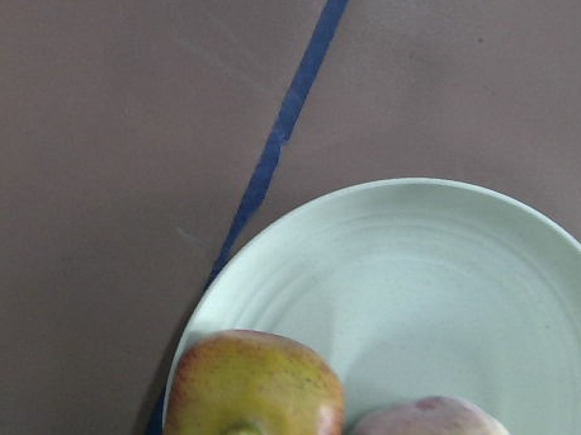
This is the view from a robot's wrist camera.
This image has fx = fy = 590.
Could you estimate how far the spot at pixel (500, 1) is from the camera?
The camera is 11.9 inches from the spot at pixel (500, 1).
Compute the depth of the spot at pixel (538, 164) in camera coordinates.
Its depth is about 12.1 inches.
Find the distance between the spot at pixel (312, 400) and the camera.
Maybe 9.5 inches.
